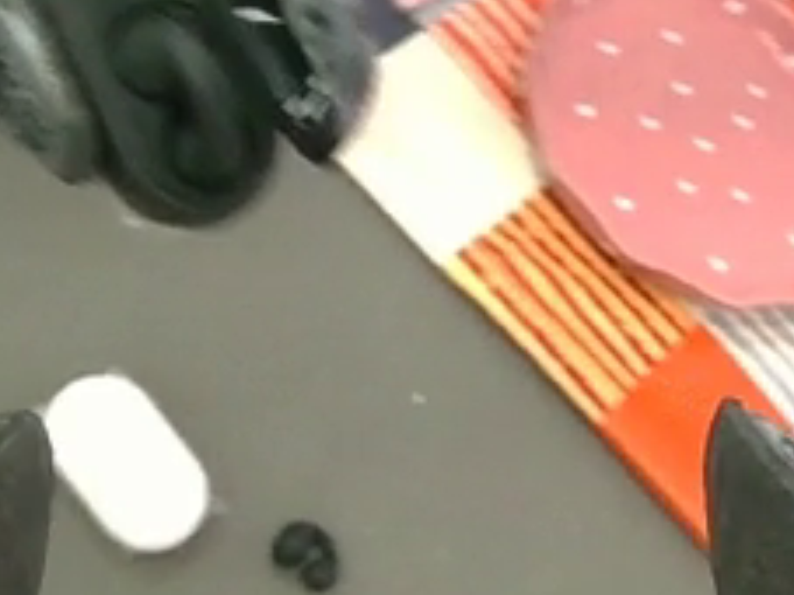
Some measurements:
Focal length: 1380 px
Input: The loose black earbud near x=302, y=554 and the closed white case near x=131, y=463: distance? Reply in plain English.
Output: The real-world distance between the loose black earbud and the closed white case is approximately 0.071 m.
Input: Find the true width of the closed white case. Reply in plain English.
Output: Measured across, the closed white case comes to 0.041 m.
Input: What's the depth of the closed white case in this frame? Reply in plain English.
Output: In camera coordinates, the closed white case has a depth of 0.473 m.
